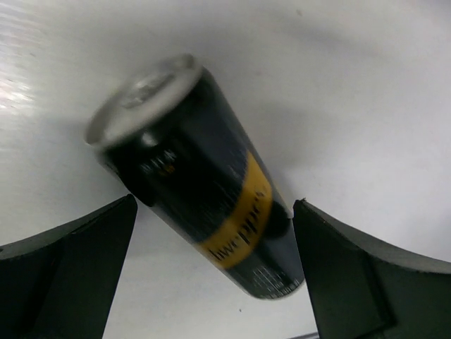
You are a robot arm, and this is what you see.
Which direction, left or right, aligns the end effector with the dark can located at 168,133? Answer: left
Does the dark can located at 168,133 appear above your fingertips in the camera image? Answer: yes
